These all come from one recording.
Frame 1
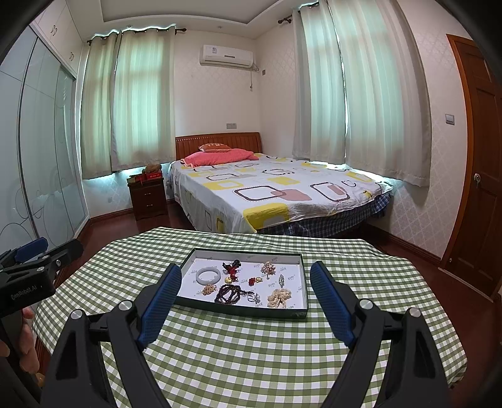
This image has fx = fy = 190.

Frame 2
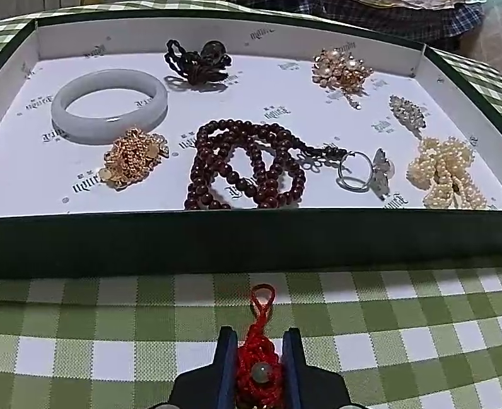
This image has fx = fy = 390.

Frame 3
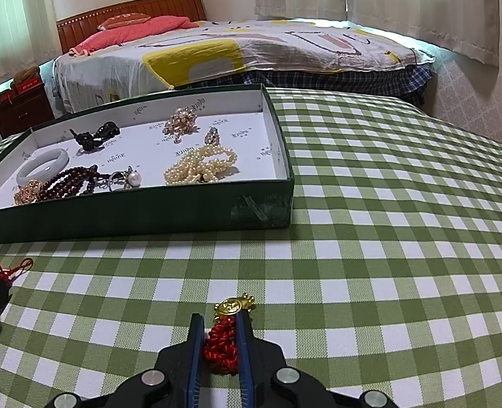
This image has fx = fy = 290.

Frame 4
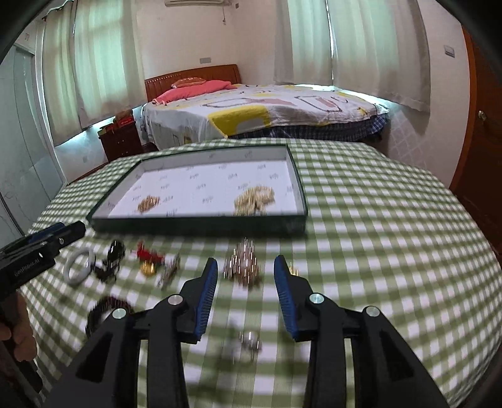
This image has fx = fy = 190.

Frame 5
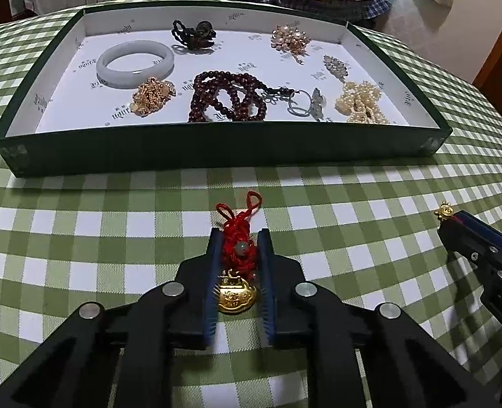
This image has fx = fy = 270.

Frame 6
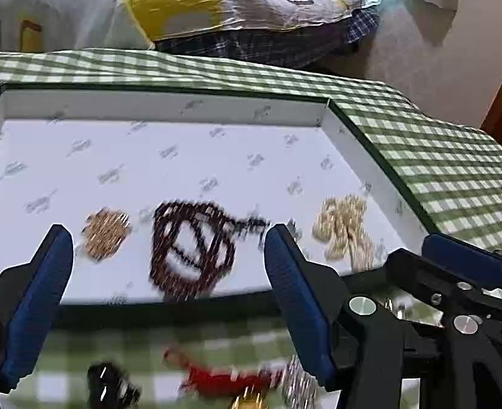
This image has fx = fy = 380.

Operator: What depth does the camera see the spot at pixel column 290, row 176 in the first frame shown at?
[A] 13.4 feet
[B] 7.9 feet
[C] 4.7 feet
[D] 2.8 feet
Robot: C
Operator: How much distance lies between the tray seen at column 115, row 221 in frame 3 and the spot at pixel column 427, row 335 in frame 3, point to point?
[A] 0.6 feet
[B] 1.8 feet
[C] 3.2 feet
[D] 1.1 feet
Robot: A
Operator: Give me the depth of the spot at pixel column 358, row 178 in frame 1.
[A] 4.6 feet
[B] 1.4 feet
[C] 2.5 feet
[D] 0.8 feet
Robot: A
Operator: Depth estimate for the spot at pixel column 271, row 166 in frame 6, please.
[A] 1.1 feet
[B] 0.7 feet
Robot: A
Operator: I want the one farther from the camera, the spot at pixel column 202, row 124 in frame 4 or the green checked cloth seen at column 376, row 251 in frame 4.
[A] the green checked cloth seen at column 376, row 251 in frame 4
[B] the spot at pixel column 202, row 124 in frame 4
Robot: B
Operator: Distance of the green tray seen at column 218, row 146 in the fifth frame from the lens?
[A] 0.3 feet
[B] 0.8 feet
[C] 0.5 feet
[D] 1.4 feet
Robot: C
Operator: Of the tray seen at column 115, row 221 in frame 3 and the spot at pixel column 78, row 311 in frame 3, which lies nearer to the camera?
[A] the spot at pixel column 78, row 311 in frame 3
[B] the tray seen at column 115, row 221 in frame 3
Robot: A
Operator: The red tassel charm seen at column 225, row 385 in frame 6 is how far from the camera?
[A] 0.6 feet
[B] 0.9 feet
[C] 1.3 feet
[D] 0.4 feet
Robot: A
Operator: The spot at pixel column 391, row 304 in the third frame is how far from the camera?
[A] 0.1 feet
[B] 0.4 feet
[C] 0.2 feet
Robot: B
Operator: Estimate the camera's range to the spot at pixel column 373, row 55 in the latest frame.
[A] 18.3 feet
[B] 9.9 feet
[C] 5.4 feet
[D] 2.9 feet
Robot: C
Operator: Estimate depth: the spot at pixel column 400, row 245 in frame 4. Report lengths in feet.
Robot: 0.6 feet
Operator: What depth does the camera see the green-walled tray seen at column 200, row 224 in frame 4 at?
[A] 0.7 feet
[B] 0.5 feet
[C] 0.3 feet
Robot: A
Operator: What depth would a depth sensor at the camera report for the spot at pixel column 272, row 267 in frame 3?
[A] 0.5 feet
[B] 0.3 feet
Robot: A
